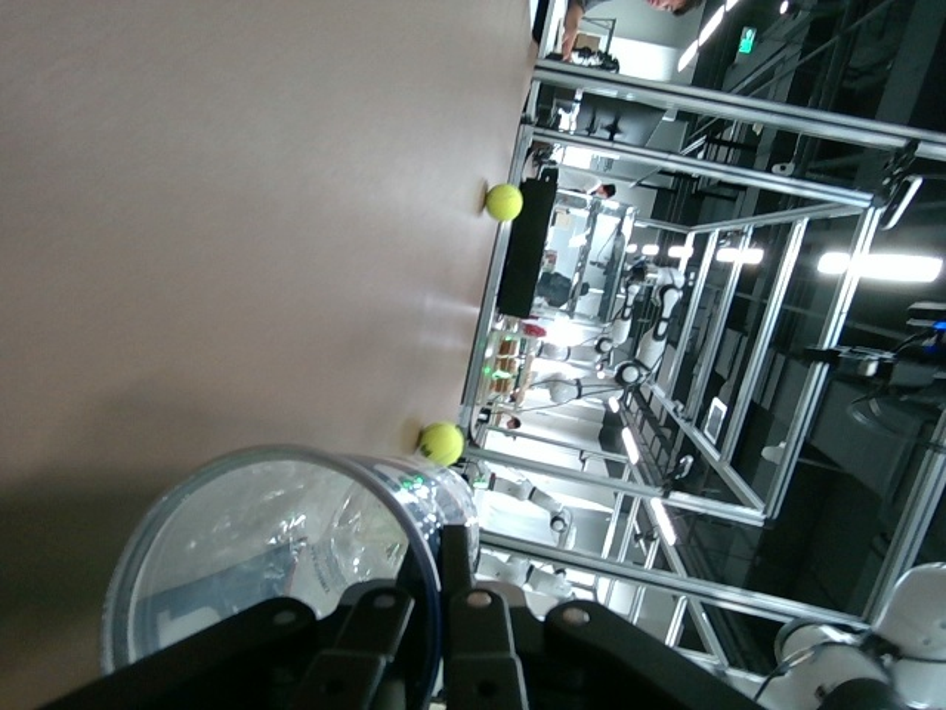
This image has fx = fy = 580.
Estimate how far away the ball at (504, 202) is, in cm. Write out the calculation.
Actual span: about 6.5 cm
Edges: (504, 184), (504, 221)
Apparent span = 221 - 184 = 37 px
Depth = focal length * actual span / apparent span = 580 * 6.5 / 37 = 101.9 cm
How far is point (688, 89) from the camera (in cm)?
127.1
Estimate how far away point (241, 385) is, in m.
0.25
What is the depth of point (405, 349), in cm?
61.3
